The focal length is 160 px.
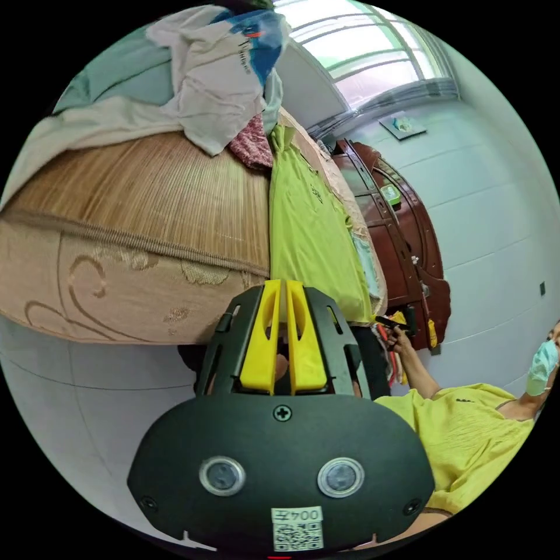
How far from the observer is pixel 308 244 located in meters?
0.56

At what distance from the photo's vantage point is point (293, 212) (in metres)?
0.55

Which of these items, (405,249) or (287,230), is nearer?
(287,230)

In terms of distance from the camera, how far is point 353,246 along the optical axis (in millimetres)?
1074

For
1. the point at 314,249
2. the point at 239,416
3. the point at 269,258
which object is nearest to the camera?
the point at 239,416

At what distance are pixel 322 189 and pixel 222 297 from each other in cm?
108.6

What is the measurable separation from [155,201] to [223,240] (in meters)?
0.15

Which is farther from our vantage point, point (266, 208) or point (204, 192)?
point (266, 208)

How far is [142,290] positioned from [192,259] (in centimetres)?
9.5

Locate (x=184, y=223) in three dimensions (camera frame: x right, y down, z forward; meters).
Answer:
(-0.174, -0.108, 0.247)

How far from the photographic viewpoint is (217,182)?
328 mm

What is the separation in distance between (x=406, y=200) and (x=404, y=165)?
29.98 inches

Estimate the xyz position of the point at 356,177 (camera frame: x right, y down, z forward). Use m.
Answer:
(0.985, -1.452, 1.800)

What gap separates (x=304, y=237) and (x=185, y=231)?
1.317 ft

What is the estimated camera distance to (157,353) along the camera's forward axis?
63.8cm

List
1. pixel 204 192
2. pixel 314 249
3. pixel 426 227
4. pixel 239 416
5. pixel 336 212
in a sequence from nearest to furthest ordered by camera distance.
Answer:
pixel 239 416 → pixel 204 192 → pixel 314 249 → pixel 336 212 → pixel 426 227

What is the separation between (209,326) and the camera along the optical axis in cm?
30.6

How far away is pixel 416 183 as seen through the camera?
1.55 metres

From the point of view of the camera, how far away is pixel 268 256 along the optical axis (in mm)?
390

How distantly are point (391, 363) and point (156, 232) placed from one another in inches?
58.50

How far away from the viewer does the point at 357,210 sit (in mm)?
1590

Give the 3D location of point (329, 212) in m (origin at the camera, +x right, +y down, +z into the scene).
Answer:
(0.289, -0.452, 0.944)
